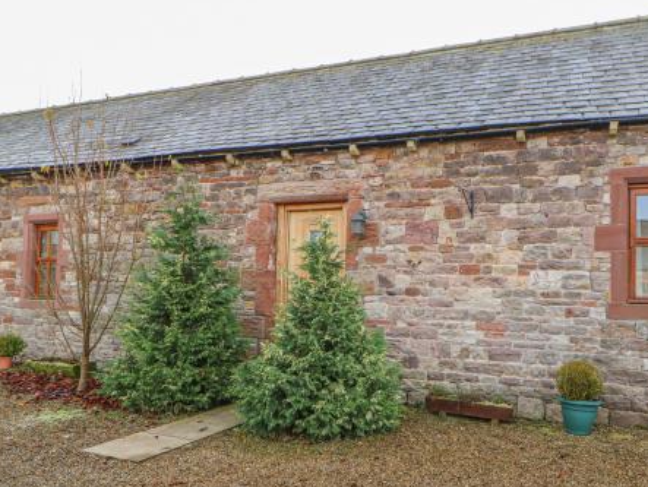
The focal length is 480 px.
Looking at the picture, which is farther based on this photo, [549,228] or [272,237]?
[272,237]

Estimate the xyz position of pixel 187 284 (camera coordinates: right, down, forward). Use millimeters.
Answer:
(-1628, 529, 6153)

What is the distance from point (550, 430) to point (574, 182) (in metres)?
2.90

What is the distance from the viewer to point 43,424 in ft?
18.2

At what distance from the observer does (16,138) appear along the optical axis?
11.4 metres

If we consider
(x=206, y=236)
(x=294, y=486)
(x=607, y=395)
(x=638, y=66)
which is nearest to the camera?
(x=294, y=486)

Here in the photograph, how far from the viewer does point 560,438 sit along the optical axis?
468 centimetres

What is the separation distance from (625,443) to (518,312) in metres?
1.82

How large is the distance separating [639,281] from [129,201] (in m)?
7.61

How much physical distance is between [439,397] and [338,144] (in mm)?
3596

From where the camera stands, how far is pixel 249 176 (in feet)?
24.8

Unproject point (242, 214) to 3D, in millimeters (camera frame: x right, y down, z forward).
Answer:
(-1184, -405, 7553)

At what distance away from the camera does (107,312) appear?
831 cm

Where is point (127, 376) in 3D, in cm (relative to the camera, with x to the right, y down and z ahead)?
(-231, 162, 599)

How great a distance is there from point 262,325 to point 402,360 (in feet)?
7.00

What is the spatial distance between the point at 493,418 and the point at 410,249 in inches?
93.3

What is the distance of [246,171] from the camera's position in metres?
7.60

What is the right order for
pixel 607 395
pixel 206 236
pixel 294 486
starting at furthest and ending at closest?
1. pixel 206 236
2. pixel 607 395
3. pixel 294 486

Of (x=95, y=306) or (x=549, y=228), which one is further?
(x=95, y=306)

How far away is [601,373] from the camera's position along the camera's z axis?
5095 millimetres

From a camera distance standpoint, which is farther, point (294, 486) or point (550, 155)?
point (550, 155)

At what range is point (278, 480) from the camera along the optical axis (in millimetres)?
3779

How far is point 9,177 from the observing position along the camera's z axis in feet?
32.0
